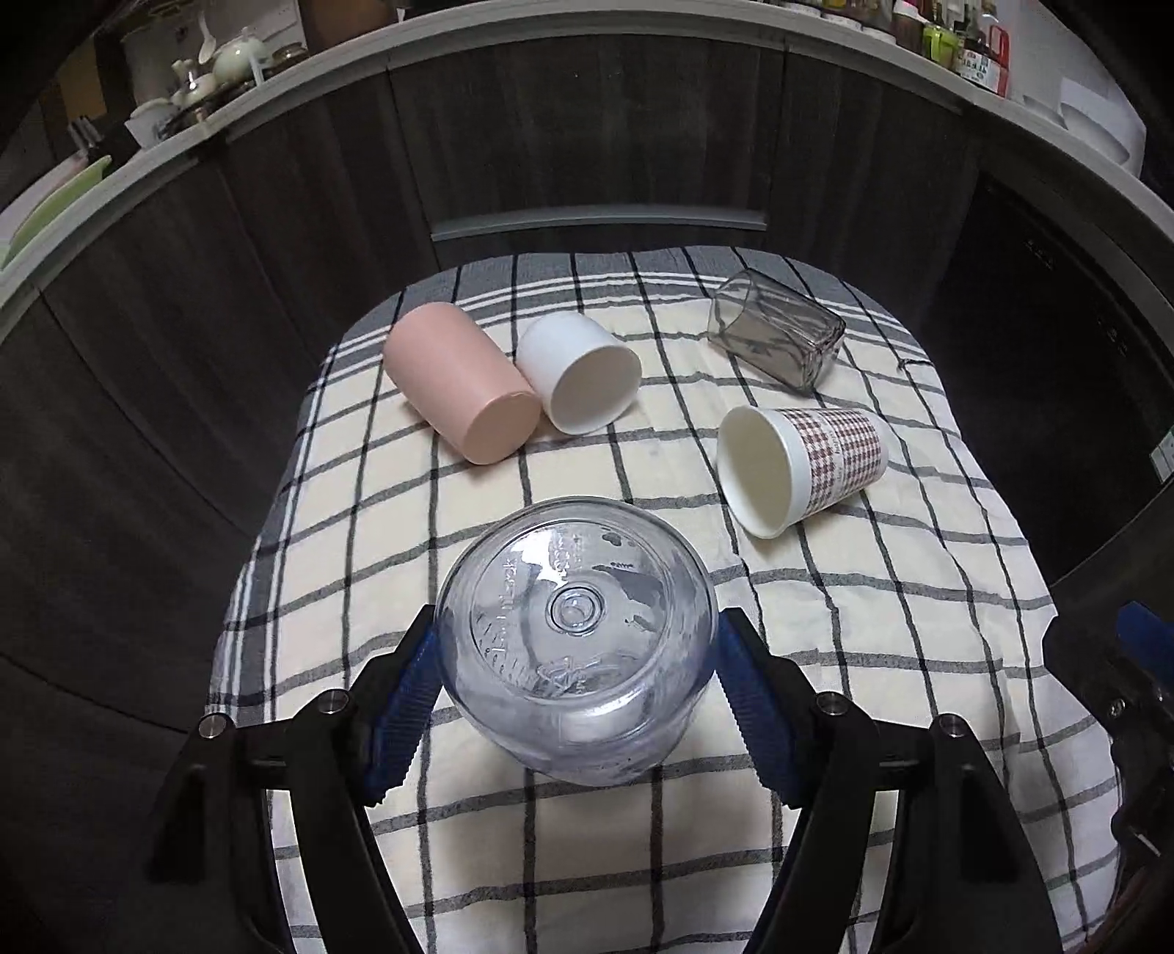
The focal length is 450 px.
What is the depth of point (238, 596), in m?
0.245
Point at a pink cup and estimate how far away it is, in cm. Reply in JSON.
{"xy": [446, 365], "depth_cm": 26.0}
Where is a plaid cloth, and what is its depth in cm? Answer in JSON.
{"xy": [907, 597], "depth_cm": 21.7}
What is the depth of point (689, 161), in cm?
55.3
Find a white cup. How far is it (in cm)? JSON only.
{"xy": [585, 376], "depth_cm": 26.4}
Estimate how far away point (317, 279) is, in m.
0.717
